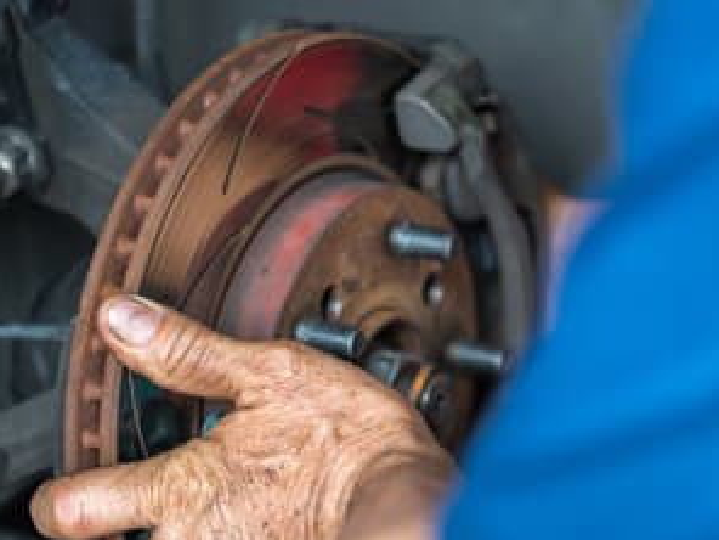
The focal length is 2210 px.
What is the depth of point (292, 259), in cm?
86.5
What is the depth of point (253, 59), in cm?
84.6
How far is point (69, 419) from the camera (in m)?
0.81
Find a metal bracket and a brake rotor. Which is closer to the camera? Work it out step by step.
Metal bracket: pixel (477, 173), depth ≈ 96.5 cm
Brake rotor: pixel (268, 261), depth ≈ 86.9 cm
Comparison: 86.9 < 96.5
Answer: brake rotor
